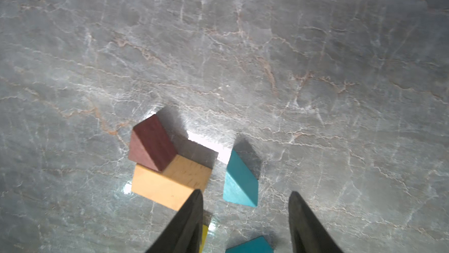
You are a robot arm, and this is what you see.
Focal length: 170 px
Operator: A vertical line sweeps across the photo from right to left. Which does it reach last, the yellow cube at (167, 188) or the teal triangle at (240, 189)?
Robot: the yellow cube
Operator: From the camera's view, the space between the yellow cube at (167, 188) and the teal triangle lies on which side of the teal triangle, right or left?
Robot: left
